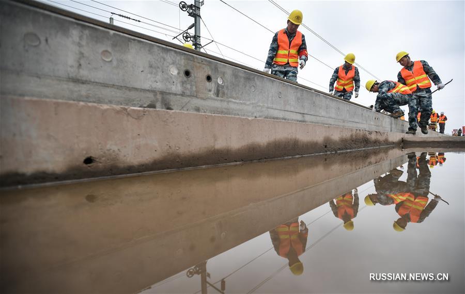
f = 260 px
How far does the orange safety vest at (x=287, y=49) lie from the point of view of this shot, in meters? Just the number.
=> 3.94
am i right that the spot at (x=296, y=46) is further from camera than the spot at (x=60, y=36)
=> yes
What is the distance between the spot at (x=60, y=36) and the orange safety vest at (x=287, y=49), measured point to point, in meters? Just the number.
=> 2.95
